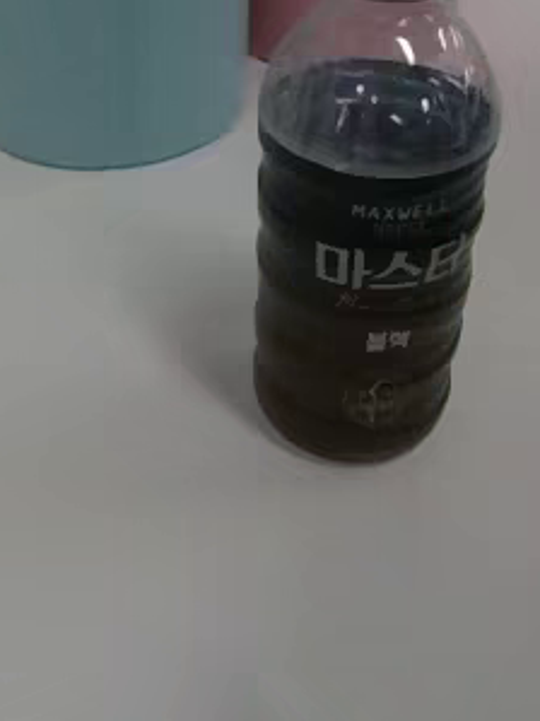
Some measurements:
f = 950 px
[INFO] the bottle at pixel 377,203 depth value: 25.2cm
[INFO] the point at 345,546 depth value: 30.3cm
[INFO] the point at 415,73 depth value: 24.2cm
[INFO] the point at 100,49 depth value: 41.1cm
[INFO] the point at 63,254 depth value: 41.0cm
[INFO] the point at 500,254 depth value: 40.8cm
